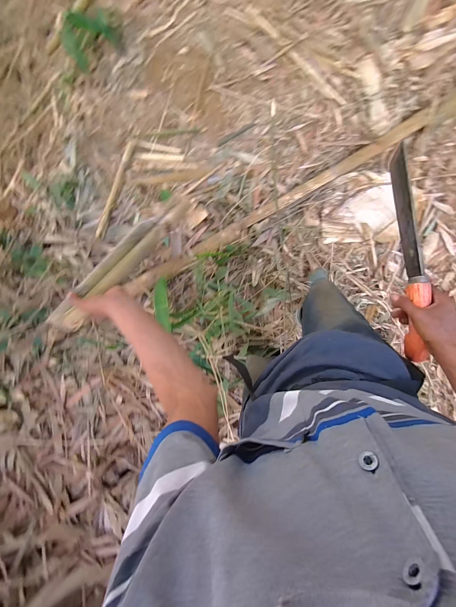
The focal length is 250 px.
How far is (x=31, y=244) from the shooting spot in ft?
4.546

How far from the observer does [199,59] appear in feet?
3.904

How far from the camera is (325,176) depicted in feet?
3.817

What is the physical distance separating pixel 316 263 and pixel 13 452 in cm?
167.6

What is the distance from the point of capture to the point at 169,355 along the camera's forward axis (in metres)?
0.402

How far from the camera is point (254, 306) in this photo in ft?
4.023

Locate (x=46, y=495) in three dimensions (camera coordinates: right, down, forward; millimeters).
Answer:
(-807, 858, 1128)

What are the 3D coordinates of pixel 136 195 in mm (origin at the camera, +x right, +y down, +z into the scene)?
(-443, -525, 1229)

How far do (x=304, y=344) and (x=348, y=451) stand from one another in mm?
293

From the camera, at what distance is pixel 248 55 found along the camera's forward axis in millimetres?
1198

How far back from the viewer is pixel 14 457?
1180mm

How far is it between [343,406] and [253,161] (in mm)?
1247

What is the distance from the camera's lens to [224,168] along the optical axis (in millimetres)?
1221

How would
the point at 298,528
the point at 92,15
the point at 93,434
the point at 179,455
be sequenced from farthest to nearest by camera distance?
the point at 92,15 > the point at 93,434 > the point at 179,455 > the point at 298,528

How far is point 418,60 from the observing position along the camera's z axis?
3.685ft

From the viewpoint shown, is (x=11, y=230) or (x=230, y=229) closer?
(x=230, y=229)

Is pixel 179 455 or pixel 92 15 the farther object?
pixel 92 15

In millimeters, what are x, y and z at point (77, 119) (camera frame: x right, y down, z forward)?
(-797, -973, 1341)

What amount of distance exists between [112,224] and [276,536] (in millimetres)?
1356

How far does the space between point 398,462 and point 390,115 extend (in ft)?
5.025

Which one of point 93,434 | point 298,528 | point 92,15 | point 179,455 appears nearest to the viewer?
point 298,528

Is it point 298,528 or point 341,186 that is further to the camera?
point 341,186

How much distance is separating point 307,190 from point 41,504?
1.854 metres
